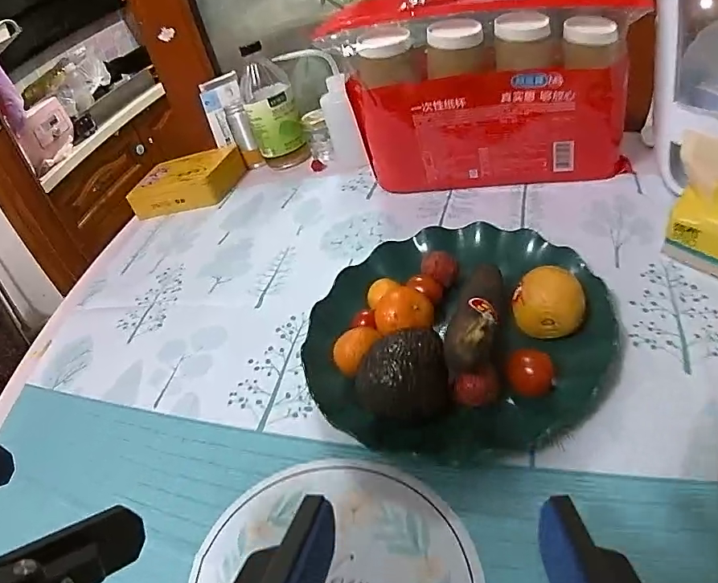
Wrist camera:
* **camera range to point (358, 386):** 32.3 centimeters
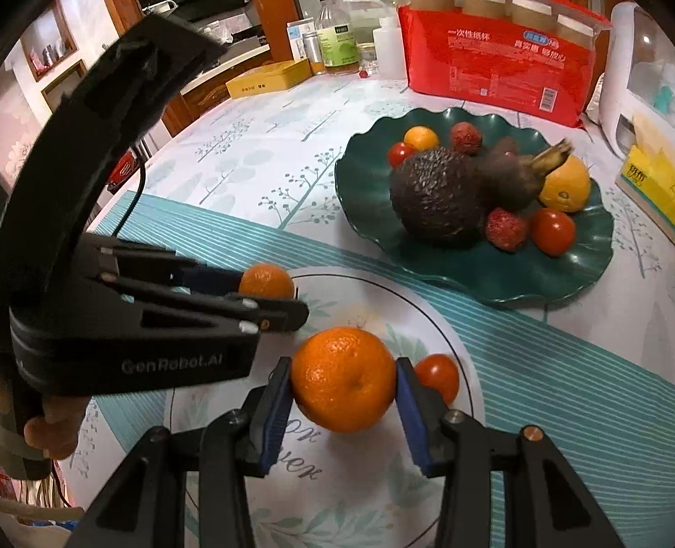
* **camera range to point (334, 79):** 45.6 centimeters
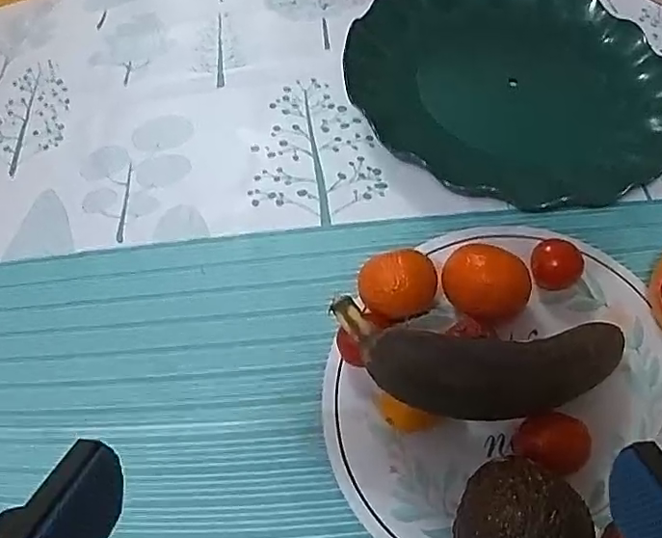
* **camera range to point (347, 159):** 37.2 centimeters
